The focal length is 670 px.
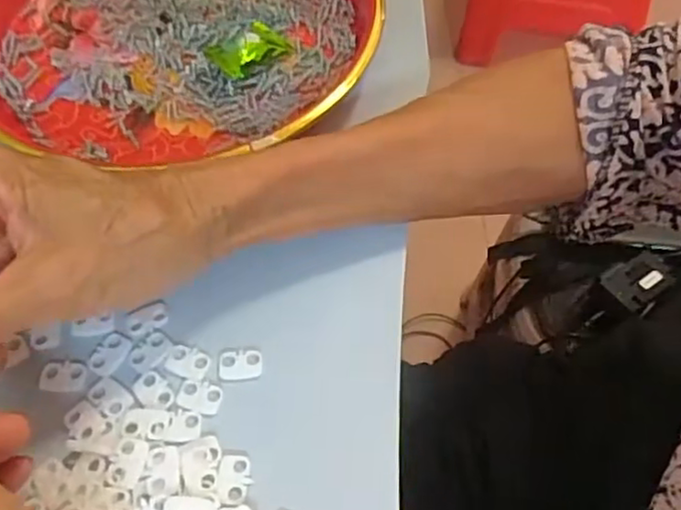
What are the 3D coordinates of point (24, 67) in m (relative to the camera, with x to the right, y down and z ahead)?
(-0.172, -0.102, 0.371)

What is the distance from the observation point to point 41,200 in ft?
0.746

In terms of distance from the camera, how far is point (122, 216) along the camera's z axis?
0.231 m

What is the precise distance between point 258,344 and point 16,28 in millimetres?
245

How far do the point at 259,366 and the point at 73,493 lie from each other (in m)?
0.082

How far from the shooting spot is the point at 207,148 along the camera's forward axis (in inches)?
13.17

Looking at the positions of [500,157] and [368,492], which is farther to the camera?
[500,157]

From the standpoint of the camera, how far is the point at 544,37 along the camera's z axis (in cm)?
144.2

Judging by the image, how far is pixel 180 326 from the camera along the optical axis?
0.287 metres

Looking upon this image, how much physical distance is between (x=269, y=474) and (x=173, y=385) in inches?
2.16

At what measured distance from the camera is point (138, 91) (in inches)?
14.06

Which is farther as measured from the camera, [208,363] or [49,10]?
[49,10]

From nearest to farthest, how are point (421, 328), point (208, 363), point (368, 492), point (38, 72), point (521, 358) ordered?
point (368, 492) → point (208, 363) → point (38, 72) → point (521, 358) → point (421, 328)

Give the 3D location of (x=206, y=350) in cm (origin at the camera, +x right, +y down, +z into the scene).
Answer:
(-5.6, 4.0, 28.1)

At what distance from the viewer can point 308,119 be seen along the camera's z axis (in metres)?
0.312

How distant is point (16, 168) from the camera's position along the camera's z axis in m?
0.229

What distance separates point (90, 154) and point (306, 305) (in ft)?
0.444

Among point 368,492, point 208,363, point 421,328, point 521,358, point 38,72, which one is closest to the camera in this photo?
point 368,492

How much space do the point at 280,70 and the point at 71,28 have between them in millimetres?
129

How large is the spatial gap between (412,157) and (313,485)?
139 mm

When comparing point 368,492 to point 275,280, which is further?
point 275,280

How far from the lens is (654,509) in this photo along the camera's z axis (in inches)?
12.73

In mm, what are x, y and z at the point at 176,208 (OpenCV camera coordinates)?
(-59, -17, 243)
